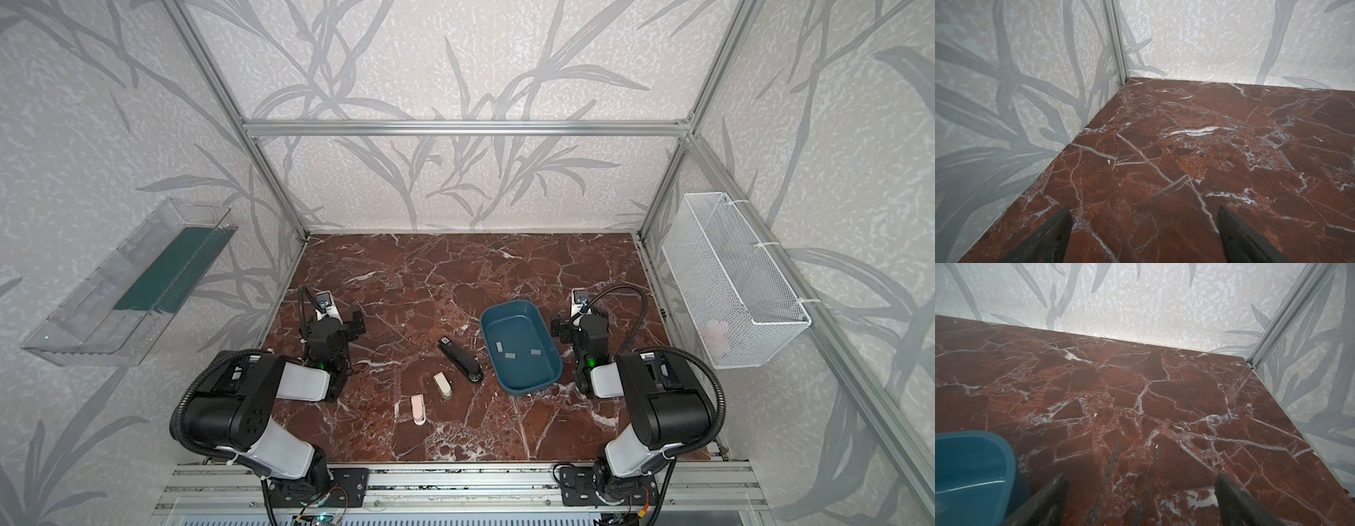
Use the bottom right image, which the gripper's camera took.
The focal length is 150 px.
Operator: hmm, the blue tray @ (x=969, y=456)... left of my hand or right?
Robot: left
Operator: Question for the scene: gripper goes 2 cm ahead in its facing direction — is the blue tray @ (x=969, y=456) still beyond it?
Robot: yes
